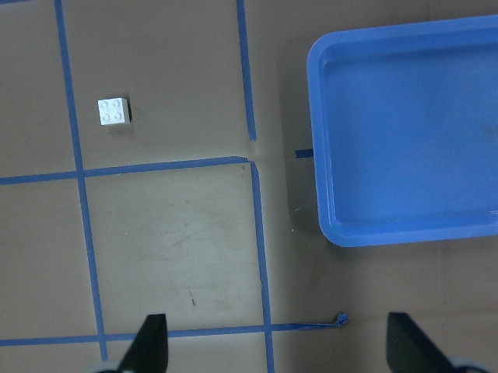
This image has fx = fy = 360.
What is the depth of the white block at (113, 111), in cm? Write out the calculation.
Real size ~ 3.5 cm
Edges: (99, 113), (127, 110)
Size in pixels = sqrt((127 - 99)**2 + (113 - 110)**2) = 28 px
Distance = focal length * real size / size in pixels = 360 * 3.5 / 28 = 45.0 cm
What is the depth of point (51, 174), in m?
0.502
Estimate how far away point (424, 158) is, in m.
0.472
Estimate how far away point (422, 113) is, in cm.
46.7
